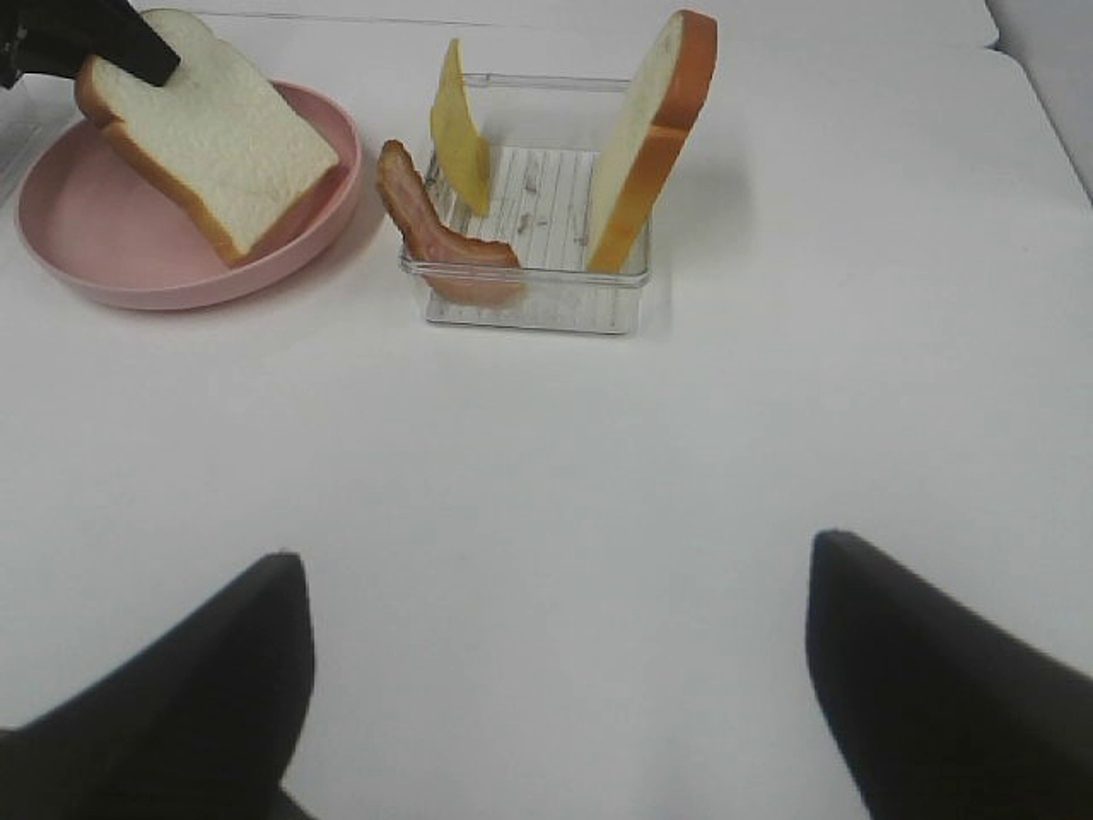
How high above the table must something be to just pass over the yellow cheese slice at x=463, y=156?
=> roughly 2.6 in
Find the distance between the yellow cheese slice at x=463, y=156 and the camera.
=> roughly 21.0 in
